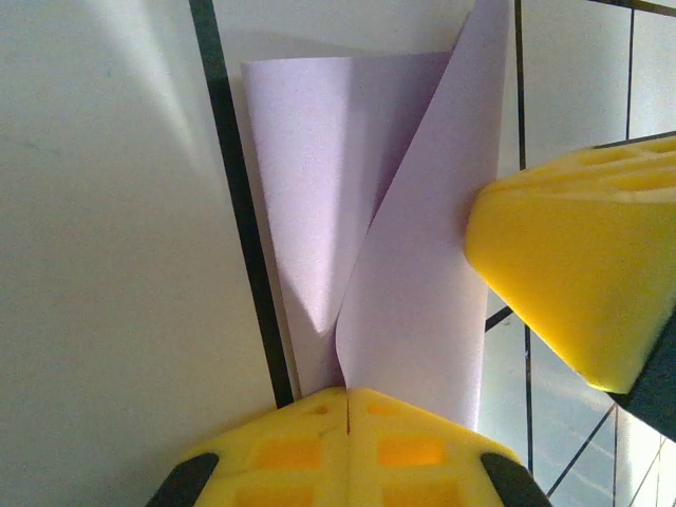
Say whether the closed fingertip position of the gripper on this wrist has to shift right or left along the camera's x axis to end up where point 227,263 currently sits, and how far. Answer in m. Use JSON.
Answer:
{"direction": "left", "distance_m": 0.020}

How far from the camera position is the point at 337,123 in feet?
0.277

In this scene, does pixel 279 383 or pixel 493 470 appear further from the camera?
pixel 279 383

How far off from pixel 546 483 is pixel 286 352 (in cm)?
16.2

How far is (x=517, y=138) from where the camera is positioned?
131mm

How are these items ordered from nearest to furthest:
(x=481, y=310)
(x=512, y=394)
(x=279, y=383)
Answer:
(x=279, y=383)
(x=481, y=310)
(x=512, y=394)

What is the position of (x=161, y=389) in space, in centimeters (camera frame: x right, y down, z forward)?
(-2.9, 2.2, 6.9)

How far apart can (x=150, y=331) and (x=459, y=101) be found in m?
0.079

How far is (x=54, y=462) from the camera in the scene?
6.0cm

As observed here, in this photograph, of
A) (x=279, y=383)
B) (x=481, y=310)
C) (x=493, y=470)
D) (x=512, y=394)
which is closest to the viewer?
(x=493, y=470)

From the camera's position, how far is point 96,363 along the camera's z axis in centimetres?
6.2

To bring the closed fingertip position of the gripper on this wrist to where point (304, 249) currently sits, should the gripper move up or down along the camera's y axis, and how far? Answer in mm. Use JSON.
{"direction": "up", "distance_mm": 35}

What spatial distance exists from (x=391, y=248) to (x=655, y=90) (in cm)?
21.0

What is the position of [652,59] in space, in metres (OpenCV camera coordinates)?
(0.156, -0.097, 0.204)

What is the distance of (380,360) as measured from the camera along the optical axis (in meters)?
0.098

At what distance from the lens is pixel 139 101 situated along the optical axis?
0.202 feet

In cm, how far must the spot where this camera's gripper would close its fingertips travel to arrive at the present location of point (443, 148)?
6.3

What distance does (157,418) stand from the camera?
69 millimetres

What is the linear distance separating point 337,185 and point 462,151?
0.032 m

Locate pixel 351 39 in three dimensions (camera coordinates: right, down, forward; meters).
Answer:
(0.003, -0.044, 0.085)

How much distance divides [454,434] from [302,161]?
0.056 m

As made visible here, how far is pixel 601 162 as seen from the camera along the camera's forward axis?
91 mm

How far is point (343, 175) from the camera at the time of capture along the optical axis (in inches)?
3.45

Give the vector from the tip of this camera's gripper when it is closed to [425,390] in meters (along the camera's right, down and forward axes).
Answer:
(0.021, -0.001, 0.011)

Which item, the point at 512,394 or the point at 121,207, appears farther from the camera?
the point at 512,394

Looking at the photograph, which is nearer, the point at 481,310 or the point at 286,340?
the point at 286,340

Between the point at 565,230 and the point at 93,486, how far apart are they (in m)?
0.086
